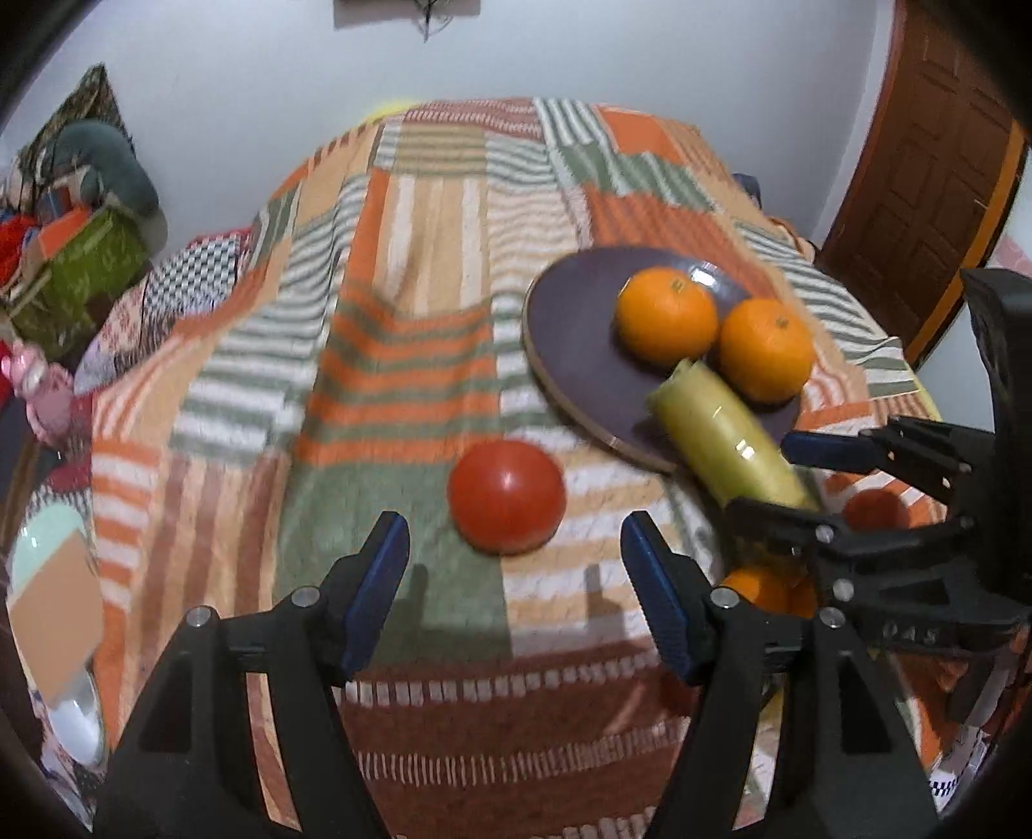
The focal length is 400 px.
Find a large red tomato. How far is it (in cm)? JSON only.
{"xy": [507, 494], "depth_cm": 14.9}
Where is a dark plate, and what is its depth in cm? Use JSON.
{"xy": [575, 353], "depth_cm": 22.4}
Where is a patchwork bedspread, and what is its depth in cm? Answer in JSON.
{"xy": [298, 377], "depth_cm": 18.4}
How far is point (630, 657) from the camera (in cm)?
13.5
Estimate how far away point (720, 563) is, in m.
0.16
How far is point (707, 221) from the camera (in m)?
0.37
